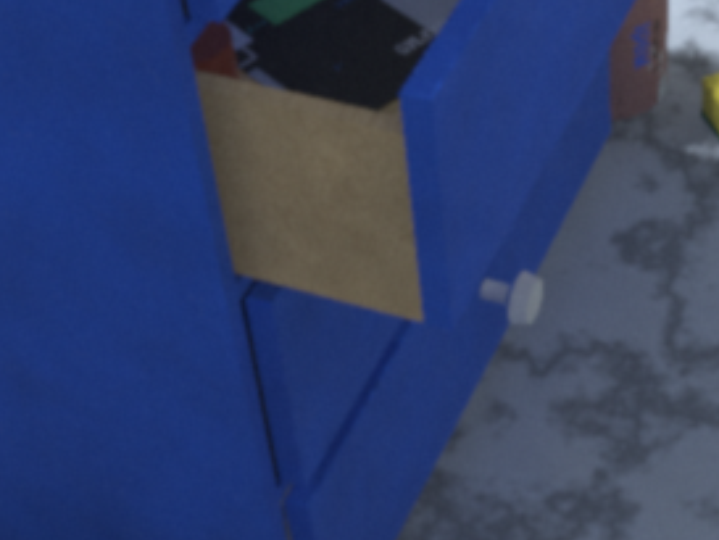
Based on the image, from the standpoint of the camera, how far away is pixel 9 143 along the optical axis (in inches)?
29.27

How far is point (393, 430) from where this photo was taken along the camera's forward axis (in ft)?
3.075

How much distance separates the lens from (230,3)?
0.671 metres

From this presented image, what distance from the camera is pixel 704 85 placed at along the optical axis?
3.848 ft

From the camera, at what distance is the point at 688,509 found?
0.989 metres
